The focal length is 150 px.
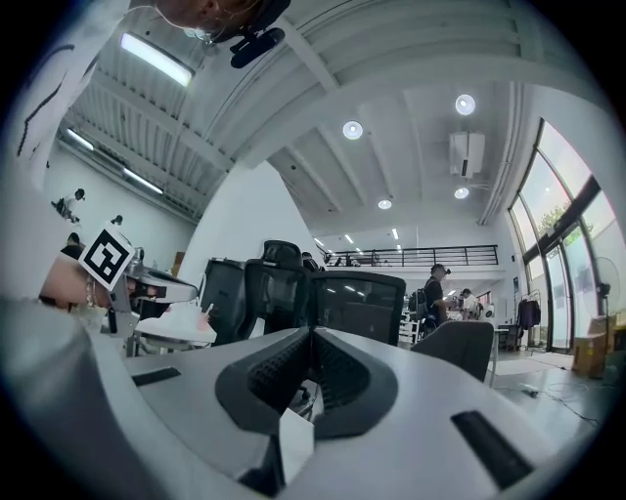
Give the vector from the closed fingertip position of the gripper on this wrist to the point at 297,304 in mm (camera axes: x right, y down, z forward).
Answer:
(-83, 260, 758)

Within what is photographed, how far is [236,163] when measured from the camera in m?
1.719

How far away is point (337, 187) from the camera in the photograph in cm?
592.1

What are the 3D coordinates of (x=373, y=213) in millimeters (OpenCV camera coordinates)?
(2654, -1741, 6042)

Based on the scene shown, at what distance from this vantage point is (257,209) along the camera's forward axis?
2.366 m

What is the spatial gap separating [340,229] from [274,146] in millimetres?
5641

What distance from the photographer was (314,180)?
5488mm

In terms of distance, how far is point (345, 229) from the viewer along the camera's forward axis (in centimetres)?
668.4

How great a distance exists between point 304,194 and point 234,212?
5240 mm

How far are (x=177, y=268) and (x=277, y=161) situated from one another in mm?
4896

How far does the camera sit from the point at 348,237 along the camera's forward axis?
6.762 m

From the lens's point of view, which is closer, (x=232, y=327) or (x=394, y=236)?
(x=232, y=327)

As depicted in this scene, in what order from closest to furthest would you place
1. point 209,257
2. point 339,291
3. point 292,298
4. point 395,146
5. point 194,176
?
point 339,291 → point 292,298 → point 209,257 → point 194,176 → point 395,146

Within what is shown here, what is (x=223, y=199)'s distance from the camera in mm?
1543

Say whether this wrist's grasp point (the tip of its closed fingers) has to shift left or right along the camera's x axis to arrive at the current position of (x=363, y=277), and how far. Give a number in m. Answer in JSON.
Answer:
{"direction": "right", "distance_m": 0.231}

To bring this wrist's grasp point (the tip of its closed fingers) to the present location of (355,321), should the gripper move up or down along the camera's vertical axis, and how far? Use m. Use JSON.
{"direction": "down", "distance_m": 0.280}

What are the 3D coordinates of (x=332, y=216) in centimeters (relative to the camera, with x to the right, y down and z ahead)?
(97.7, -184.2, 717.9)

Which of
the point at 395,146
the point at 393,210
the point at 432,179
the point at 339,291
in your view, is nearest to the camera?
the point at 339,291

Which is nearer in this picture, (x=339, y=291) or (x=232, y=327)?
(x=339, y=291)

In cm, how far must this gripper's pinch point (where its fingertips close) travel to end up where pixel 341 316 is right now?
66.8

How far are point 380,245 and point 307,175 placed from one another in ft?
13.826

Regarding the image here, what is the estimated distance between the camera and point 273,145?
1.432 metres

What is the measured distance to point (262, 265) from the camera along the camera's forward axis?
36.25 inches

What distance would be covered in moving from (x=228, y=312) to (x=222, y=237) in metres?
0.916

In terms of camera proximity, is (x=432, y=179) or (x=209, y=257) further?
(x=432, y=179)

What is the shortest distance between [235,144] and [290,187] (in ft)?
14.895

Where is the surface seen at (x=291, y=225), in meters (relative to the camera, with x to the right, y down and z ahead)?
(-0.492, -0.669, 3.451)
